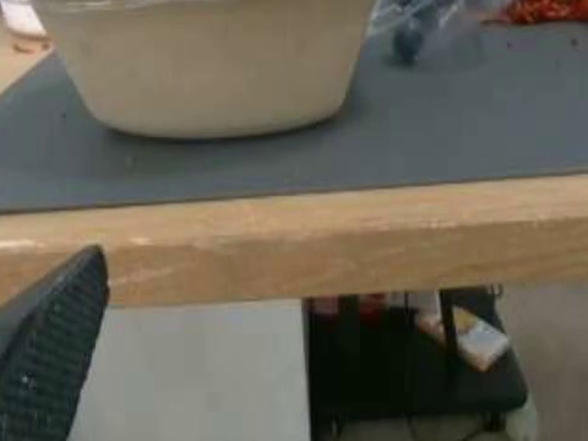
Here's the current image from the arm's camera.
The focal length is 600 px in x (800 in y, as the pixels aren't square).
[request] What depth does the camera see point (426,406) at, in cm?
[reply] 116.2 cm.
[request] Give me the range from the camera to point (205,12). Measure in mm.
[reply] 239 mm.
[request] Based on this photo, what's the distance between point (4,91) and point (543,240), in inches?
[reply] 13.2 in.
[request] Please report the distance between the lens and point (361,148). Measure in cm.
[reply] 27.2 cm.
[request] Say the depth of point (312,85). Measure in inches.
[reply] 10.7 in.
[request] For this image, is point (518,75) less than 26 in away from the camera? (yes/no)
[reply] Yes.
